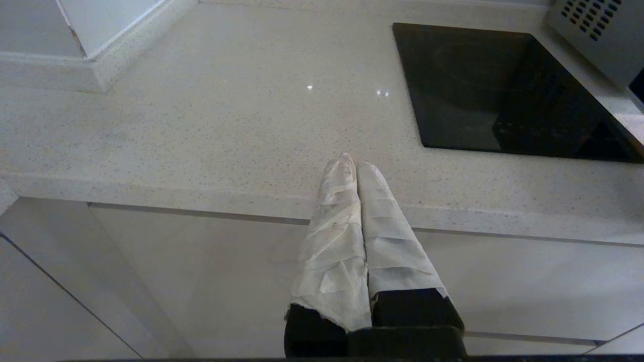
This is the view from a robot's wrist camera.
distance camera pixel column 83, row 254
529 mm
Pixel column 616, row 57 or pixel column 150, row 121, which one's closer?
pixel column 150, row 121
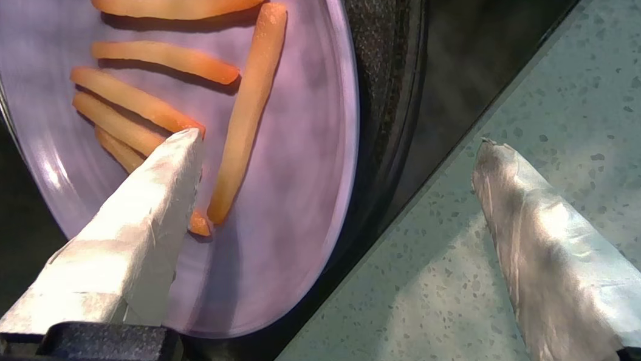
distance camera the lilac-pink plate @ column 299, row 132
135 mm
Pixel column 542, row 218 or pixel column 132, row 157, which one's closer?
pixel column 542, row 218
